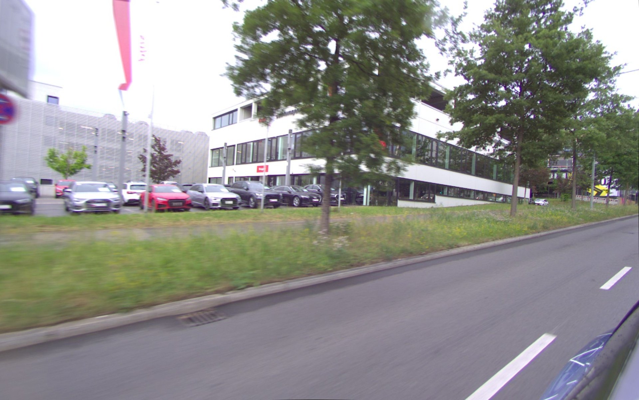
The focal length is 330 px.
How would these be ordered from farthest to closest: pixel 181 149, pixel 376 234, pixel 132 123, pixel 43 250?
pixel 181 149, pixel 132 123, pixel 376 234, pixel 43 250

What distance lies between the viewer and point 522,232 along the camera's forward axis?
12.6 meters

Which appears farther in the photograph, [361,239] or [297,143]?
[297,143]

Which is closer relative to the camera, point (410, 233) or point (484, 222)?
point (410, 233)

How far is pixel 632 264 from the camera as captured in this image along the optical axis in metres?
7.63

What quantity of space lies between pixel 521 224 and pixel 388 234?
7.72 m

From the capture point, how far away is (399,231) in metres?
9.82

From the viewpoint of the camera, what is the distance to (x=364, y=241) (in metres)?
8.67

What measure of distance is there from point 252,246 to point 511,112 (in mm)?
16552

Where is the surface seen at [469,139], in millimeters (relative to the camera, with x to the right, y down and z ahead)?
(8187, -2871, 17513)

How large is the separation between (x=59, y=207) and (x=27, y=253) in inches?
653

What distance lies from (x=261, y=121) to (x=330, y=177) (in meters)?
2.13

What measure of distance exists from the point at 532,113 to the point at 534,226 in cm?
730

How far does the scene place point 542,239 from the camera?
1200 cm

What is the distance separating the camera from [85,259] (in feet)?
16.5

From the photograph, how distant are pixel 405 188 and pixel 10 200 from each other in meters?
44.2

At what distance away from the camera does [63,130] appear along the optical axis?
4688 cm

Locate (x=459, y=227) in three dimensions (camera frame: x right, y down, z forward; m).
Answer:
(5.22, 1.10, 11.98)

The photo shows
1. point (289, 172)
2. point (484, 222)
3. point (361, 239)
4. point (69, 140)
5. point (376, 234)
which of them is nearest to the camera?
point (361, 239)

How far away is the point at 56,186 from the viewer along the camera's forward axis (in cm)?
2769

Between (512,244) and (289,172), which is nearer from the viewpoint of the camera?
(512,244)

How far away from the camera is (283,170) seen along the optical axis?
33.4 meters

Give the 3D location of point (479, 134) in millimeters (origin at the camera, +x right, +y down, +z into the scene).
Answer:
(8626, -3111, 17364)
